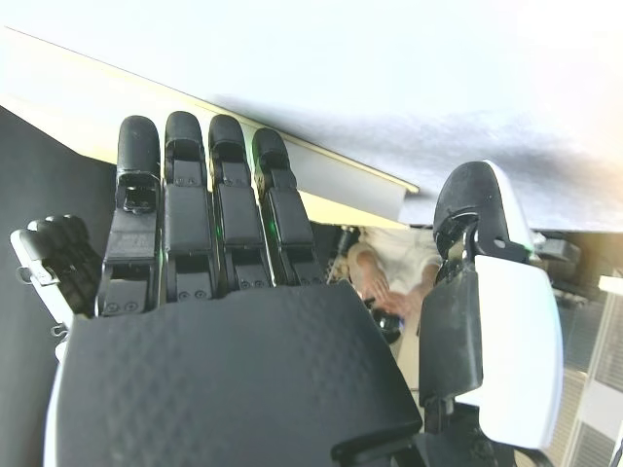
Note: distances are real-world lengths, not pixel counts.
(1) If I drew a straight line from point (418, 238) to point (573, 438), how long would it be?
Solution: 1.19 m.
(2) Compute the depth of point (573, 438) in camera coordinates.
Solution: 1.34 m.
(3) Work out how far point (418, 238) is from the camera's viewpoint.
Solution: 1.30 m.
